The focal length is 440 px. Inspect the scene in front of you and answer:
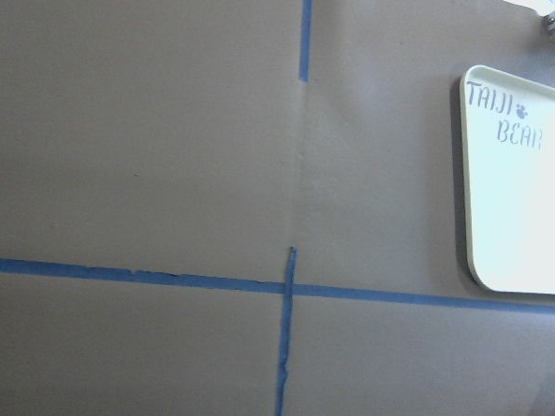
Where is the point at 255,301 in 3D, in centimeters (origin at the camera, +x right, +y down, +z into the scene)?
(-1.9, 8.0, 37.2)

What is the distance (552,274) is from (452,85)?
255mm

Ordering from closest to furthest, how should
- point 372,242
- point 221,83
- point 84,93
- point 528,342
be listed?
point 84,93
point 221,83
point 372,242
point 528,342

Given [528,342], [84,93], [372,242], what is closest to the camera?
[84,93]

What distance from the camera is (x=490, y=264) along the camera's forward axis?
482 mm

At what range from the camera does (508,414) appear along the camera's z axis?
45.6 centimetres

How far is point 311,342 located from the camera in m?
0.39

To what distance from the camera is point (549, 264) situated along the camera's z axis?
521 millimetres

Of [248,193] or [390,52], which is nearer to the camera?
[248,193]

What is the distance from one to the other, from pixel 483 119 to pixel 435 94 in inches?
2.84

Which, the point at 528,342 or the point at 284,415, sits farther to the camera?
the point at 528,342

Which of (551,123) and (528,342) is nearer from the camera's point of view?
(528,342)

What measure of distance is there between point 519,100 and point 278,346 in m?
0.44

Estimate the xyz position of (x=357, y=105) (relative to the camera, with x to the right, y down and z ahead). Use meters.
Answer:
(0.084, -0.107, 0.455)

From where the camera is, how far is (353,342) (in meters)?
0.40

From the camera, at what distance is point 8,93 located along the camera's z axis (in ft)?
1.08

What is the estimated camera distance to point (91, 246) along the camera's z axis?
13.01 inches

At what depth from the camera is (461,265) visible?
18.44 inches

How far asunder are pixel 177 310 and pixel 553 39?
0.62 metres

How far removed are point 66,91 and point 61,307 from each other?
0.17m

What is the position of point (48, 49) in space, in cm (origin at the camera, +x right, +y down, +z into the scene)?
(-18.2, -12.6, 34.6)

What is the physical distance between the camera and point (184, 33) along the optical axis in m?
0.39

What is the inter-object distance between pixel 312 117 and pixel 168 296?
218 mm
